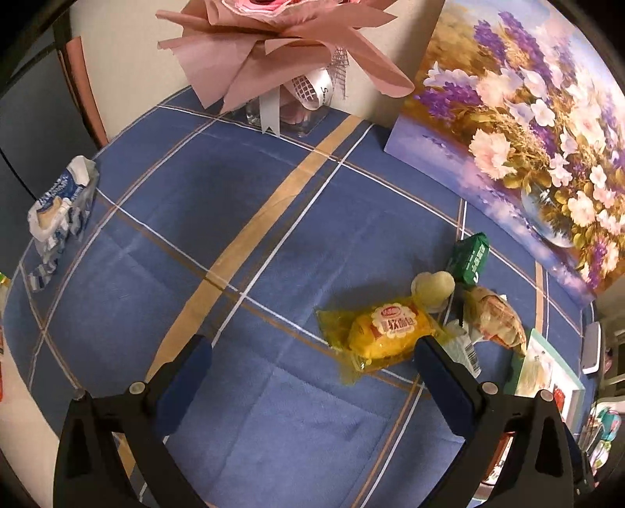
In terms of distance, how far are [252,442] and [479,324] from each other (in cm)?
24.1

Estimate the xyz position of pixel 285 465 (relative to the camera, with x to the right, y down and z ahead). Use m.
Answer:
(-0.023, 0.176, 0.159)

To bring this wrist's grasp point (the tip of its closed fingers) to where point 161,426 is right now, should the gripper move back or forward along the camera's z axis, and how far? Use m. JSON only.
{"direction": "back", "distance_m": 0.078}

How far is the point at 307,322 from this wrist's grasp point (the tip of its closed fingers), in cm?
8.9

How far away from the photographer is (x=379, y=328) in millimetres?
179

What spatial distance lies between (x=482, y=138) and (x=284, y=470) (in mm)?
457

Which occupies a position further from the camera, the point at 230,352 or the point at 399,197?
the point at 399,197

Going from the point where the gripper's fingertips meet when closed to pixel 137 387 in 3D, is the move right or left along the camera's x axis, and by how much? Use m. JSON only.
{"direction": "left", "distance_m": 0.060}

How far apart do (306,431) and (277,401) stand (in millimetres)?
38

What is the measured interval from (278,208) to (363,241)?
102 mm

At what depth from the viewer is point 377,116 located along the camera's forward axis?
0.361 m

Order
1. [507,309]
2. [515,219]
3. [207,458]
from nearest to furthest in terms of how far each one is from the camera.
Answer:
[207,458] < [507,309] < [515,219]

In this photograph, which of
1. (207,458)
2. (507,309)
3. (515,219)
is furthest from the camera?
(515,219)

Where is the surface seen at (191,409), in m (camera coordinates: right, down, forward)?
(-0.109, 0.128, 0.169)

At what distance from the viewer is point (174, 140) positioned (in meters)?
0.302

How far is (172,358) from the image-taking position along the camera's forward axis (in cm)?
18.5

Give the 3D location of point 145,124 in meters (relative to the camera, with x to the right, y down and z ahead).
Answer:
(-0.326, -0.281, 0.321)

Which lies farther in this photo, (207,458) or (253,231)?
(253,231)

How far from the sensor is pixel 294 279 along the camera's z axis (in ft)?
0.766

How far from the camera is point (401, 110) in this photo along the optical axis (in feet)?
0.904

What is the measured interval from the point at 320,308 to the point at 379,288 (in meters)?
0.066

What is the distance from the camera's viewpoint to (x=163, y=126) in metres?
0.318

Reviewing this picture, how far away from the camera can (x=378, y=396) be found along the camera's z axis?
7.69 inches

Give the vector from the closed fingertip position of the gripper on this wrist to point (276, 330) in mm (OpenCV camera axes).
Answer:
(-32, 22, 81)

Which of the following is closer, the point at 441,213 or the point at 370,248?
the point at 370,248

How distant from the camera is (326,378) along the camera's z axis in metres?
0.198

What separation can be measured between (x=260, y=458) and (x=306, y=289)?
6.65 inches
